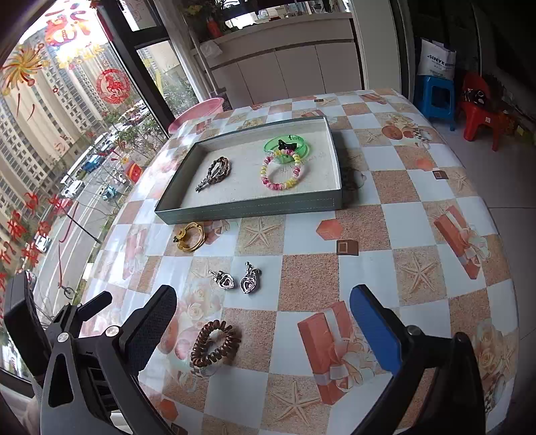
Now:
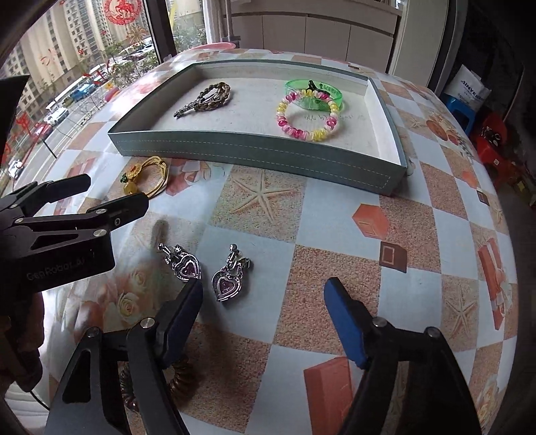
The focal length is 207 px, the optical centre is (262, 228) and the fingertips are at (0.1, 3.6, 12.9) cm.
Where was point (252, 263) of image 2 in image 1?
[260, 270]
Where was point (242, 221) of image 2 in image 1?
[252, 250]
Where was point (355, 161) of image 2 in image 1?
[311, 196]
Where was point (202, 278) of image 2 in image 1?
[234, 285]
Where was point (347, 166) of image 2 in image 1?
[307, 201]
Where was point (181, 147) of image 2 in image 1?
[208, 214]
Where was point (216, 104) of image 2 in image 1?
[222, 176]
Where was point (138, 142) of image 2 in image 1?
[178, 215]
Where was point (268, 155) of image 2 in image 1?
[260, 208]
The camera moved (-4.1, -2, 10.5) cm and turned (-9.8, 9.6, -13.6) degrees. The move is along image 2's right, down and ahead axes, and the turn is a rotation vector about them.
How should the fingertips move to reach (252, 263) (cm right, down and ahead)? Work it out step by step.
In image 1: (260, 270)
Lens distortion: small
Without the rotation = (260, 270) rotated by (9.8, -9.6, 13.6) degrees = (220, 229)
Parallax in y = 229 - 263 = -34 px
Pixels from centre = 229 - 228 = 1 px
Depth = (focal length * move down - pixels from centre * move ahead) / parallax = (207 * (-2) - 1 * 10.5) / (-34) = (-414 - 10.5) / (-34) = -424.5 / (-34) = 12.5 cm
Right of the camera = (x - centre x) * depth / focal length = (252 - 262) * 12.5 / 207 = -0.6 cm
Down from the camera = (y - centre y) * depth / focal length = (263 - 228) * 12.5 / 207 = 2.1 cm
From the fingertips = (right, down, depth) - fingertips = (-0.6, 2.1, 12.5) - (0.1, 3.6, 12.9) = (-0.7, -1.5, -0.4) cm
Would closing now pinch that exact spot? maybe
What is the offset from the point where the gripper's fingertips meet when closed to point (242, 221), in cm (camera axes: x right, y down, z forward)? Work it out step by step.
In image 1: (252, 250)
Lens distortion: small
Without the rotation = (252, 250) rotated by (9.8, -9.6, 13.6) degrees = (216, 208)
Parallax in x = 216 - 242 = -26 px
Pixels from centre = 216 - 262 = -46 px
Depth = (focal length * move right - pixels from centre * move ahead) / parallax = (207 * (-4.1) - (-46) * 10.5) / (-26) = (-848.7 - (-483)) / (-26) = -365.7 / (-26) = 14.1 cm
Right of the camera = (x - centre x) * depth / focal length = (242 - 262) * 14.1 / 207 = -1.4 cm
Down from the camera = (y - centre y) * depth / focal length = (221 - 228) * 14.1 / 207 = -0.5 cm
From the fingertips = (right, down, depth) - fingertips = (-1.4, -0.5, 14.1) - (0.1, 3.6, 12.9) = (-1.5, -4.1, 1.2) cm
Would closing now pinch that exact spot? no
